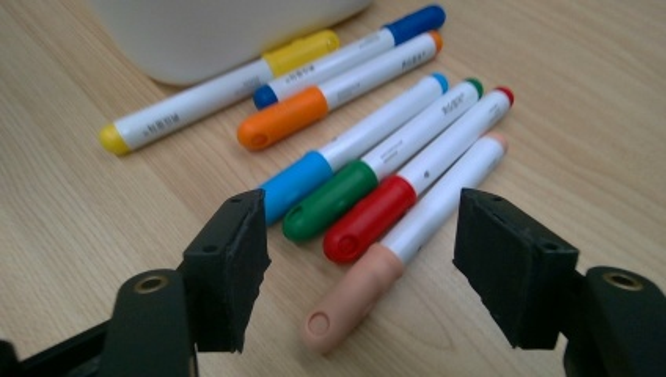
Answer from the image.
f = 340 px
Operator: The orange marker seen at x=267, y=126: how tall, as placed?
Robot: About 16 millimetres.
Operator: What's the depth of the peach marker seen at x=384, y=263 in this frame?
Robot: About 136 millimetres.
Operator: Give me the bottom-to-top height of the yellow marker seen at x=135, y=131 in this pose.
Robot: About 16 millimetres.
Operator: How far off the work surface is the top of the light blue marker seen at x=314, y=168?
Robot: About 16 millimetres.
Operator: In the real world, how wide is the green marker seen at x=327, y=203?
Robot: About 13 millimetres.
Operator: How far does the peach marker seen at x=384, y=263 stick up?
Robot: About 16 millimetres.
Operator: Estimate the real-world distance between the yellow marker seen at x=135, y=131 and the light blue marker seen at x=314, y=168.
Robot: About 87 millimetres.
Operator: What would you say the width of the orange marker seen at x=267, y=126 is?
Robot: About 14 millimetres.
